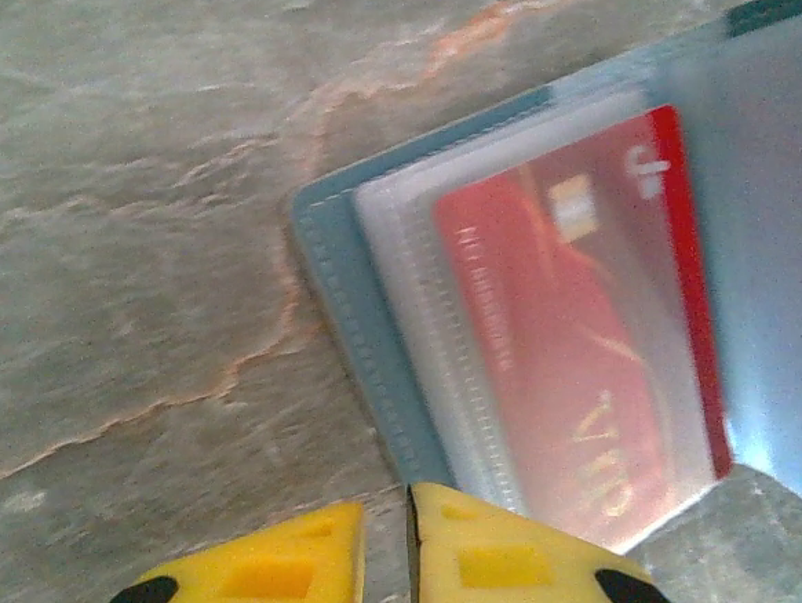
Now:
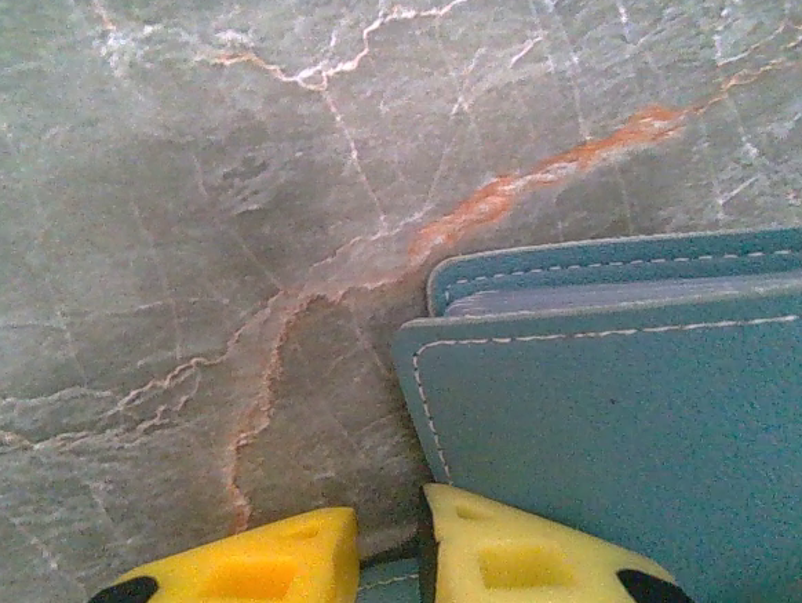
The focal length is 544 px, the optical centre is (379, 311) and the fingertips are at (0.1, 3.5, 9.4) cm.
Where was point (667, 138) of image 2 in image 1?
out of view
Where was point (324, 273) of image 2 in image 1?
[358, 72]
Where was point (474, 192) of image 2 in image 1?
[480, 11]
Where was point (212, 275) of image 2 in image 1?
[266, 63]
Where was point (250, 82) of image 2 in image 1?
out of view
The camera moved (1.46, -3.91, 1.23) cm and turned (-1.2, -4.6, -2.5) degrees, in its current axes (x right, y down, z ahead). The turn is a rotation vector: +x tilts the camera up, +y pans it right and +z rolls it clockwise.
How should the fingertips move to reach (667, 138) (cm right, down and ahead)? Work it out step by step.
Same point in image 1: out of view, so can't triangulate
Depth by eye ≈ 9.5 cm
Right of the camera = (x − centre x) × depth ÷ focal length = (667 − 379) × 9.5 ÷ 544 = 5.0 cm
Down from the camera = (y − centre y) × depth ÷ focal length = (138 − 311) × 9.5 ÷ 544 = -3.0 cm
Offset = (right, down, depth) − fingertips = (5.0, -3.0, 9.5) − (0.1, 3.5, 9.4) = (4.9, -6.5, 0.1) cm
Would closing now pinch that exact spot? no
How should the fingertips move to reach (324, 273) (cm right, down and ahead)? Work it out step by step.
Same point in image 1: (358, 72)
Lens distortion: small
With the camera's turn undone = (358, 72) rotated by (1.2, 4.6, 2.5) degrees = (413, 58)
Parallax in y = 58 − 273 = -215 px
Pixels from centre = 58 − 311 = -253 px
Depth = (focal length × move down − pixels from centre × move ahead) ÷ parallax = (544 × (-3.91) − (-253) × 1.23) ÷ (-215) = (-2127.04 − (-311.19)) ÷ (-215) = -1815.85 ÷ (-215) = 8.4 cm
Right of the camera = (x − centre x) × depth ÷ focal length = (324 − 379) × 8.4 ÷ 544 = -0.8 cm
Down from the camera = (y − centre y) × depth ÷ focal length = (273 − 311) × 8.4 ÷ 544 = -0.6 cm
Offset = (right, down, depth) − fingertips = (-0.8, -0.6, 8.4) − (0.1, 3.5, 9.4) = (-0.9, -4.1, -1.0) cm
Would closing now pinch that exact spot? no
